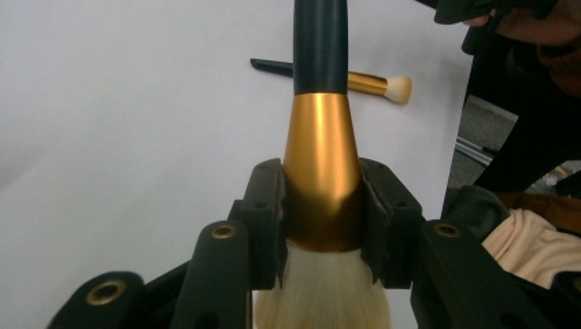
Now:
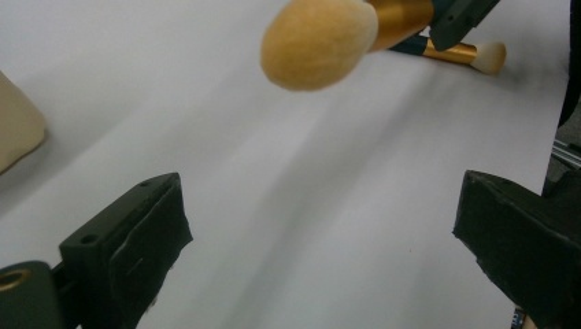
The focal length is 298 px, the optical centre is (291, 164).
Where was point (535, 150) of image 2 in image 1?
[436, 173]
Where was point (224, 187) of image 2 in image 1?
[146, 234]
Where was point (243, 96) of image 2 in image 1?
[166, 136]
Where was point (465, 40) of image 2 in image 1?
[377, 73]
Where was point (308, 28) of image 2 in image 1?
moved
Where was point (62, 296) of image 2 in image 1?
on the gripper
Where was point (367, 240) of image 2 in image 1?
hidden
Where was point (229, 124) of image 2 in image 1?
[152, 166]
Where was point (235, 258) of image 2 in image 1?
hidden
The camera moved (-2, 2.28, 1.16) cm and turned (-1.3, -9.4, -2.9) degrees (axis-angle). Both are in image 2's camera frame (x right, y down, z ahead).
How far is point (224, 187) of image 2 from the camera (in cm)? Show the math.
In image 1: (146, 234)
Lens distortion: small
With the camera's turn undone = (146, 234) rotated by (1.3, 9.4, 2.9) degrees = (200, 217)
Disparity in y = 217 − 187 = 30 px
Pixels from centre = 217 − 164 = 53 px
Depth = (focal length × move down − pixels from centre × move ahead) ÷ disparity = (298 × 2.28 − 53 × 1.16) ÷ 30 = (679.44 − 61.48) ÷ 30 = 617.96 ÷ 30 = 20.6 cm
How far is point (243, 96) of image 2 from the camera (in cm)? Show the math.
In image 1: (166, 136)
Lens distortion: small
With the camera's turn undone = (166, 136) rotated by (1.3, 9.4, 2.9) degrees = (222, 126)
Disparity in y = 126 − 96 = 30 px
Pixels from centre = 126 − 164 = -38 px
Depth = (focal length × move down − pixels from centre × move ahead) ÷ disparity = (298 × 2.28 − (-38) × 1.16) ÷ 30 = (679.44 − (-44.08)) ÷ 30 = 723.52 ÷ 30 = 24.1 cm
